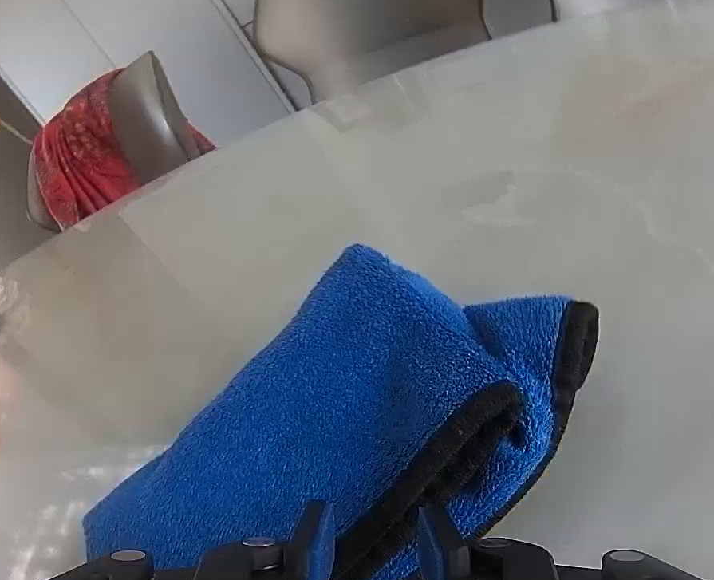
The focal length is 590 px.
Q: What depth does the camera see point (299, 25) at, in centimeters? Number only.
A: 105.1
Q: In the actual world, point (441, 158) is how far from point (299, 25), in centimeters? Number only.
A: 80.0
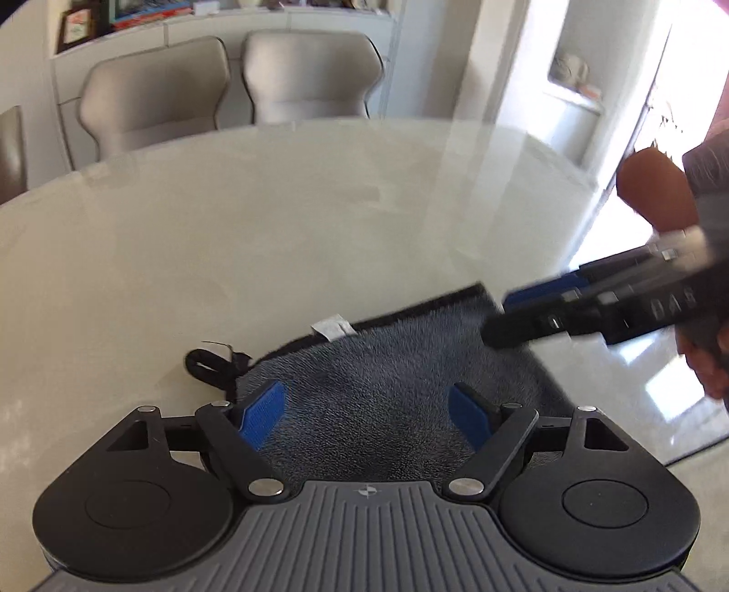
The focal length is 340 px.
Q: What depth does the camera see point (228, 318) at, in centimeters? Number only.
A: 22.1
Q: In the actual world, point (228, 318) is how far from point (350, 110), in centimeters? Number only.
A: 98.1
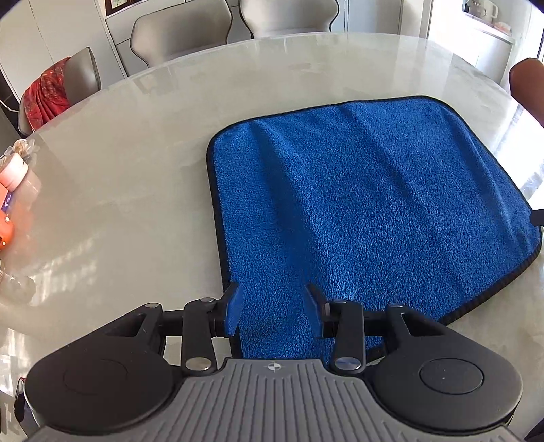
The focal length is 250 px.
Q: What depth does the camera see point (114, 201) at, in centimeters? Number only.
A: 24.2
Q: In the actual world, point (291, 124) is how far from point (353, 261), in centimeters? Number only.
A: 16.8
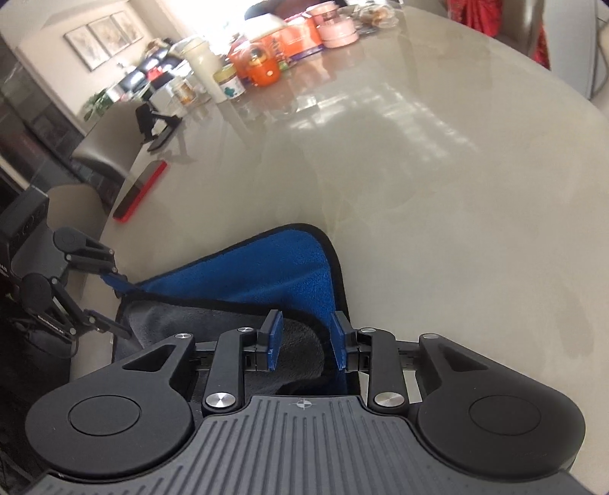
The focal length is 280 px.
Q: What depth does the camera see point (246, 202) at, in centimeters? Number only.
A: 34.0
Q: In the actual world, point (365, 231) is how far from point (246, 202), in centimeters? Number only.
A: 15.8
